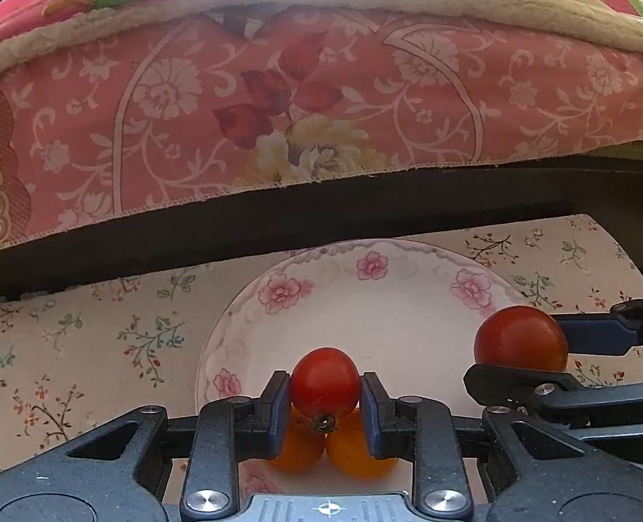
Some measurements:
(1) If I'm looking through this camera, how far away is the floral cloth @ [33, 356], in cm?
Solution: 22.1 centimetres
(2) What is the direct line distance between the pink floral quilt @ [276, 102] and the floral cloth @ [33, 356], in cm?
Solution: 23.4 centimetres
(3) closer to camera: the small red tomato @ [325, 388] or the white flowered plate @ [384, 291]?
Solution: the small red tomato
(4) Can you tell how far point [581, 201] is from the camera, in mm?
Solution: 310 millimetres
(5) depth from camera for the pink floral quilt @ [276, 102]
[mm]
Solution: 236 millimetres
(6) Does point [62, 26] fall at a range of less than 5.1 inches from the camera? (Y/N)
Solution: N
